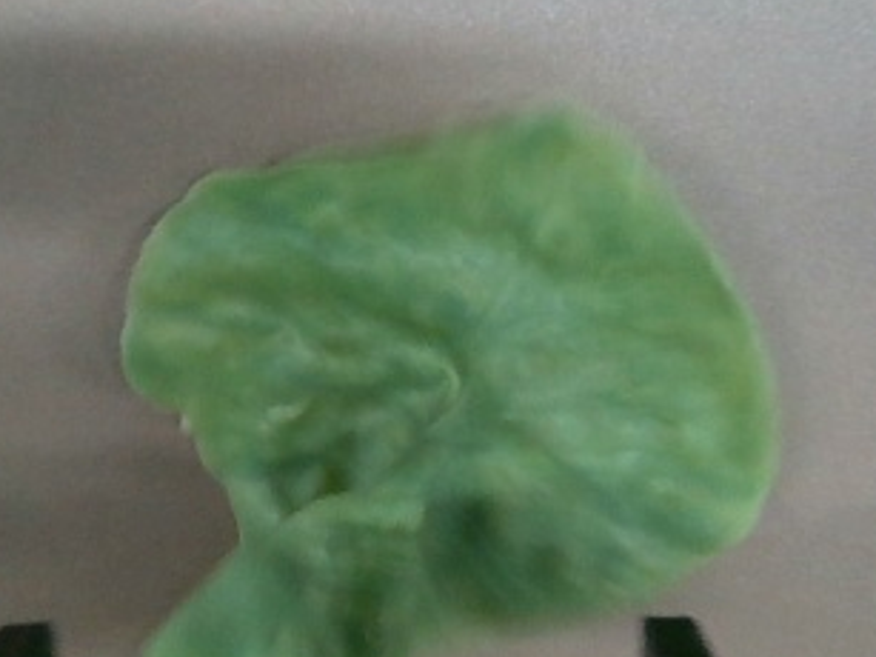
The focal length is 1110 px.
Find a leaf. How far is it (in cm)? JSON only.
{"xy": [457, 358], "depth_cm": 19.3}
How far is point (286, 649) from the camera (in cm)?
19.8
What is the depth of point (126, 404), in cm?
19.8
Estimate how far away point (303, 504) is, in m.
0.195
